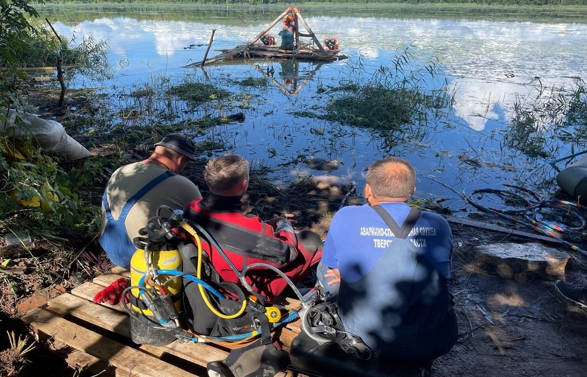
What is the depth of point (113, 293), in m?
2.626
